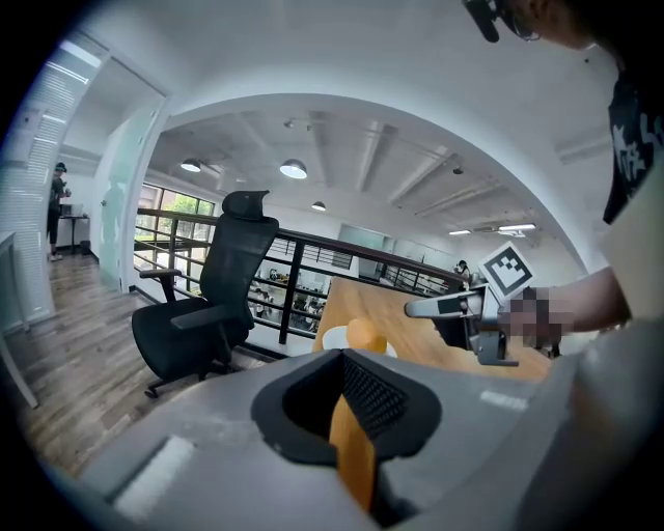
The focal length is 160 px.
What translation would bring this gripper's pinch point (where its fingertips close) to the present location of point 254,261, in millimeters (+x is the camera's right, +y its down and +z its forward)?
(-380, -84, 580)

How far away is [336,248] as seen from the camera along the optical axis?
1.025 meters

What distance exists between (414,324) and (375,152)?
4.081 metres

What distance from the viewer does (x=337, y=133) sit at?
278.8 centimetres

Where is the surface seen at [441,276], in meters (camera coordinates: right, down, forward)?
(0.786, 0.059, 1.018)

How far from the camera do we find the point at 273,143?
3.241 meters

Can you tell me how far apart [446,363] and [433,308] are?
0.224m

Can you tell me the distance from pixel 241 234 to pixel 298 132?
354.0cm

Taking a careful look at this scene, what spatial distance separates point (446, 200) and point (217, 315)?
17.948 feet

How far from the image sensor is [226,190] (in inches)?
154.12

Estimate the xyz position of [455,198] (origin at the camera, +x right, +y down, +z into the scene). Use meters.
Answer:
(3.377, -1.941, 3.493)

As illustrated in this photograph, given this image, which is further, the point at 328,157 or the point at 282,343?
the point at 328,157

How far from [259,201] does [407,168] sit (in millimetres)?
4200

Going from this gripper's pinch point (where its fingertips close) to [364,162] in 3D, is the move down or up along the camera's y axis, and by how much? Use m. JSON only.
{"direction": "up", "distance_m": 2.886}

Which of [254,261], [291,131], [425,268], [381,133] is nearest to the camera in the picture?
[254,261]

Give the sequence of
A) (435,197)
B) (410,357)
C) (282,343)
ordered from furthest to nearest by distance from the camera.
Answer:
(435,197) > (282,343) > (410,357)

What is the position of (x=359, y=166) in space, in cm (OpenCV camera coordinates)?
(72.0, -289.5, 395.6)

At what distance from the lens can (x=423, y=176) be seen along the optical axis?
10.717ft

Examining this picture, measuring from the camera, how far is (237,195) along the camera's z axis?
2.454 feet

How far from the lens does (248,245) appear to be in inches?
28.22

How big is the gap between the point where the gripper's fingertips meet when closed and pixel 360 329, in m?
0.180

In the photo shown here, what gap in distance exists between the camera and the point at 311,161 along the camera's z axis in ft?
13.025

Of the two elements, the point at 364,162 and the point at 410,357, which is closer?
the point at 410,357

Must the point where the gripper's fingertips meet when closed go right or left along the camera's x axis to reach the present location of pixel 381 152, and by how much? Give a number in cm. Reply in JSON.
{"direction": "right", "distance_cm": 110.9}

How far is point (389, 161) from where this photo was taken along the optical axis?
3364 millimetres

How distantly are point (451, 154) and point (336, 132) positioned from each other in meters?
2.395

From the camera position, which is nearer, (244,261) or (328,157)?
(244,261)
